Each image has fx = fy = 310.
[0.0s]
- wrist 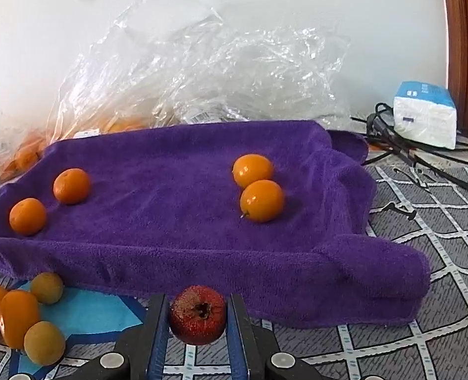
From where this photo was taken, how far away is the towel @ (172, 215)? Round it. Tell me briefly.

0.25 m, roughly.

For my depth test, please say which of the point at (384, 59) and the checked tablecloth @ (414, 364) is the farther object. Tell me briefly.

Looks like the point at (384, 59).

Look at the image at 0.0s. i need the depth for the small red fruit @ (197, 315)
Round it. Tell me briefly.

0.10 m from the camera.

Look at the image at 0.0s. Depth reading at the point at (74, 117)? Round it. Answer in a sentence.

It's 0.41 m away.

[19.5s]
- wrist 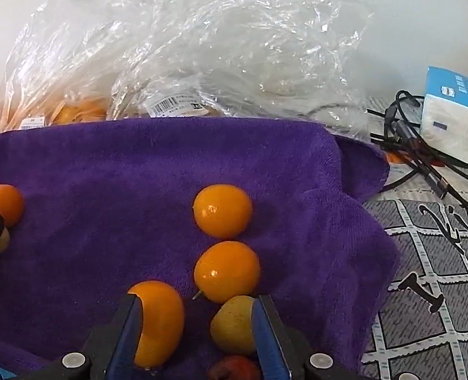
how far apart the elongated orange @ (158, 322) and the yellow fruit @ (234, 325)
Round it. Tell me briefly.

Best guess: 0.03 m.

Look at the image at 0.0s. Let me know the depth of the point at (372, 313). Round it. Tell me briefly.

Close to 0.14 m.

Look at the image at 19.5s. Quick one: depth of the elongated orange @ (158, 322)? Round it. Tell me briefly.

Maybe 0.12 m.

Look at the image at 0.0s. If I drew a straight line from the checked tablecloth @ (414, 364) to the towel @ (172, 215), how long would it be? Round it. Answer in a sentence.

It's about 0.21 m.

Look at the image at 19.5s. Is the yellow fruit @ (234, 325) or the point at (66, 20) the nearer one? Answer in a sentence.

Pretty sure it's the yellow fruit @ (234, 325).

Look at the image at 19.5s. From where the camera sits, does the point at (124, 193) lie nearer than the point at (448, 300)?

no

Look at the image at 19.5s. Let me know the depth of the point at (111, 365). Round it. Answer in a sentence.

I'd say 0.07 m.

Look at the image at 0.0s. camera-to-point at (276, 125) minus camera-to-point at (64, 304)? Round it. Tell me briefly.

Looks like 0.14 m.

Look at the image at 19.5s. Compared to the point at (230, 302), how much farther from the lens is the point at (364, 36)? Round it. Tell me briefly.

0.20 m, approximately.

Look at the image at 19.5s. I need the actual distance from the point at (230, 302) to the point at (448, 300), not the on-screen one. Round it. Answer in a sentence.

My estimate is 0.13 m.

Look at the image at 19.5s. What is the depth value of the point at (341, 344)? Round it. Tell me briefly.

0.10 m from the camera.

